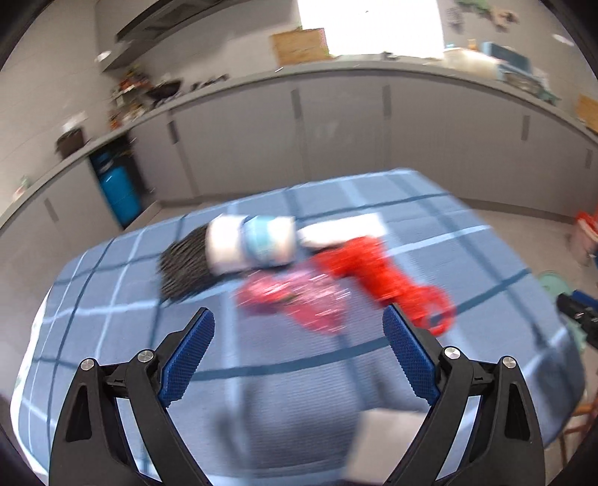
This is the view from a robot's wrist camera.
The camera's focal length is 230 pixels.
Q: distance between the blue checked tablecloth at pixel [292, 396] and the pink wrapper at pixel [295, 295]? 9.5 cm
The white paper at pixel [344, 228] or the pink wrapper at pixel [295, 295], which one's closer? the pink wrapper
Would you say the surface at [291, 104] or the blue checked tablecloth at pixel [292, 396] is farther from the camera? the surface at [291, 104]
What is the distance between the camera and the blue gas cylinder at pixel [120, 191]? 134.9 cm
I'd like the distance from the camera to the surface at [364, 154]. 108.5 cm
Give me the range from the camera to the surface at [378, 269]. 21.9 cm
